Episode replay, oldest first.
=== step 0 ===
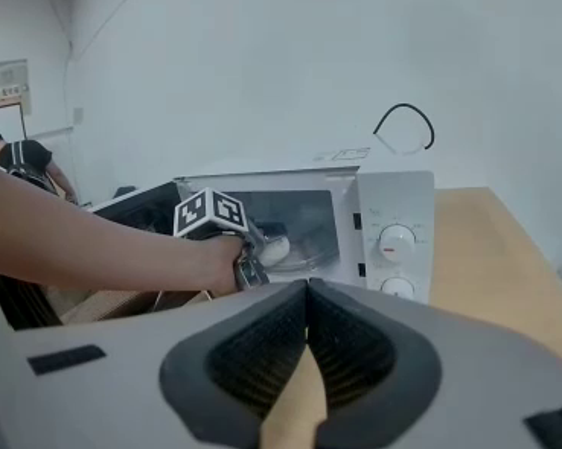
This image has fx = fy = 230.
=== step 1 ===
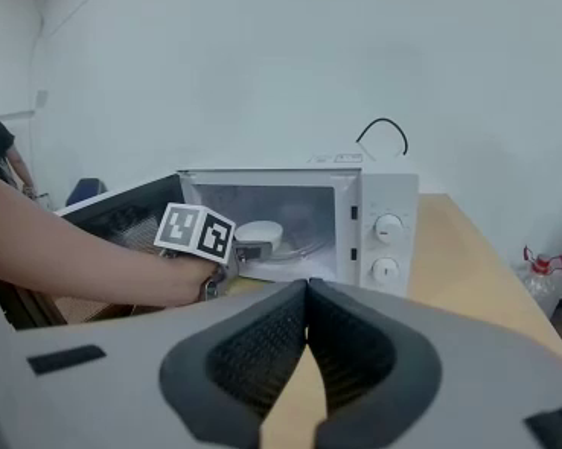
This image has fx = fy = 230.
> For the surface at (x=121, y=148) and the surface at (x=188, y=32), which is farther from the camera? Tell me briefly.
Looks like the surface at (x=121, y=148).
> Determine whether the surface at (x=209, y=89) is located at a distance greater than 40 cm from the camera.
Yes.
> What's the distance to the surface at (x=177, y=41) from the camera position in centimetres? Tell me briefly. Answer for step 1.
That's 79.0 cm.
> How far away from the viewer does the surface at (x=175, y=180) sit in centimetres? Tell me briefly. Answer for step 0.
It's roughly 39.7 cm from the lens.
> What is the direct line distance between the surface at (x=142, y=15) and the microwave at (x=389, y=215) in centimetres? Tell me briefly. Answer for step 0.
About 158.3 cm apart.
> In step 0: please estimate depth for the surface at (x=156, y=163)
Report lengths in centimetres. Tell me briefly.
130.8 cm or so.
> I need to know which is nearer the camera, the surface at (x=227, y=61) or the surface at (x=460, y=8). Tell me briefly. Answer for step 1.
The surface at (x=460, y=8) is the nearer one.
